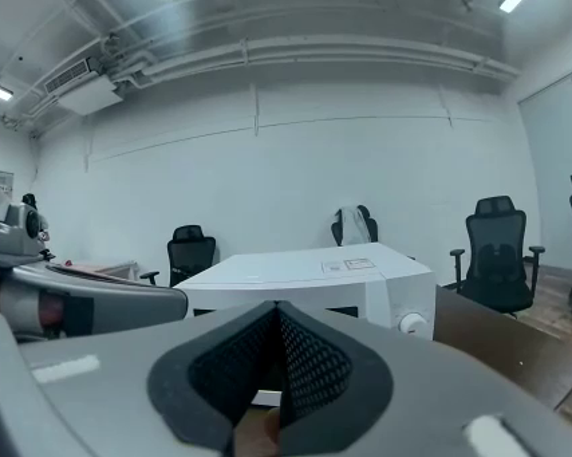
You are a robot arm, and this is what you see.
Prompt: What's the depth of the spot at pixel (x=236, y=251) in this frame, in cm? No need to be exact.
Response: around 212 cm

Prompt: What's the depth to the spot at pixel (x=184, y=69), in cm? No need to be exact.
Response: around 161 cm

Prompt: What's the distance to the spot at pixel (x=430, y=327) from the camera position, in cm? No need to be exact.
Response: around 27 cm

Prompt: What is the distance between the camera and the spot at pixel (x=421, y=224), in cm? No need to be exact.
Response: around 204 cm

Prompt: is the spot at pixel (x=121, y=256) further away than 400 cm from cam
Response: no

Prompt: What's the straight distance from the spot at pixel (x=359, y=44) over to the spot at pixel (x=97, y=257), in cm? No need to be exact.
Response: around 416 cm

